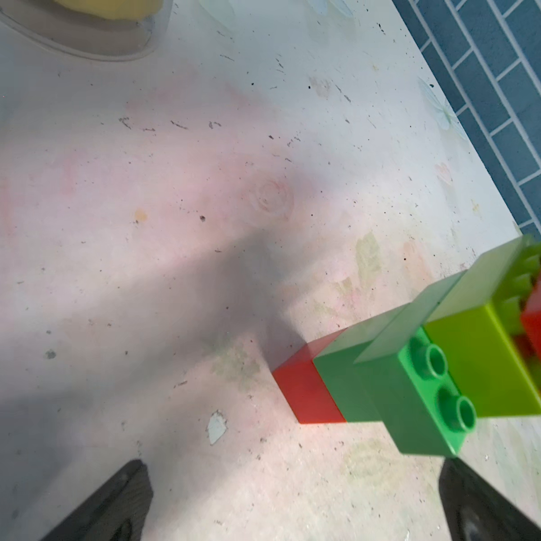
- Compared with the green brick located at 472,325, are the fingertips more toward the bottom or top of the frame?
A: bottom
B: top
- A
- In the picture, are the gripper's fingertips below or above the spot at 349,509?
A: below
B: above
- B
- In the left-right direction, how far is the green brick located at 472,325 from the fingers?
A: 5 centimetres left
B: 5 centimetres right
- B
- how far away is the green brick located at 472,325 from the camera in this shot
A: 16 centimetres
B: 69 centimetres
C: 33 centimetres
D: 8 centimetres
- D
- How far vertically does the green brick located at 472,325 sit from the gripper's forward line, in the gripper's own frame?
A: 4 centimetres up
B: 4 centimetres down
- A
